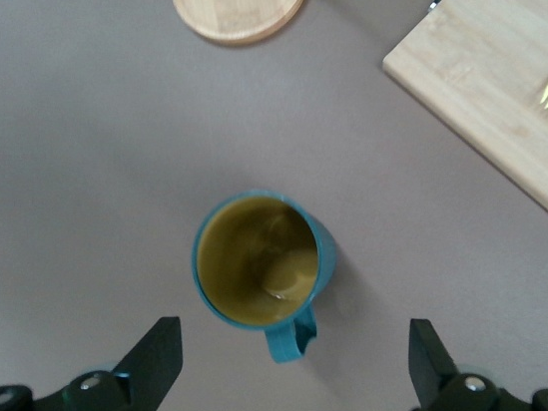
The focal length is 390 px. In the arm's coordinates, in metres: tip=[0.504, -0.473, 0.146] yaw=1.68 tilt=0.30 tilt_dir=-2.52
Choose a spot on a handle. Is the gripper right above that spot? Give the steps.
Handle: pixel (288, 340)
Spot straight below the gripper: (336, 302)
Offset right in the picture ≈ -0.020 m
Offset up in the picture ≈ -0.014 m
Picture right, in the arm's axes = (cos(yaw), sin(yaw)) = (cos(1.68), sin(1.68)) = (-0.109, 0.994)
Picture up, in the arm's axes = (-sin(yaw), cos(yaw)) = (-0.994, -0.109)
Move = offset right × picture right + offset up × picture up = -0.020 × (-0.109, 0.994) + (-0.014) × (-0.994, -0.109) = (0.016, -0.018) m
Target = tip + move = (0.504, -0.473) + (0.016, -0.018) = (0.520, -0.491) m
Distance to move = √(0.016² + (-0.018)²) = 0.024 m
Lined up (within 0.02 m)? 0.024 ≥ 0.02, so no
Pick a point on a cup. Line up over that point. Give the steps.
Cup: pixel (264, 257)
Spot straight below the gripper: (336, 302)
Offset right in the picture ≈ -0.061 m
Offset up in the picture ≈ 0.038 m
Picture right, in the arm's axes = (cos(yaw), sin(yaw)) = (cos(1.68), sin(1.68)) = (-0.109, 0.994)
Picture up, in the arm's axes = (-sin(yaw), cos(yaw)) = (-0.994, -0.109)
Move = offset right × picture right + offset up × picture up = -0.061 × (-0.109, 0.994) + 0.038 × (-0.994, -0.109) = (-0.031, -0.065) m
Target = tip + move = (0.504, -0.473) + (-0.031, -0.065) = (0.473, -0.538) m
Distance to move = √((-0.031)² + (-0.065)²) = 0.072 m
Lined up before the move (within 0.02 m)? 0.072 ≥ 0.02, so no
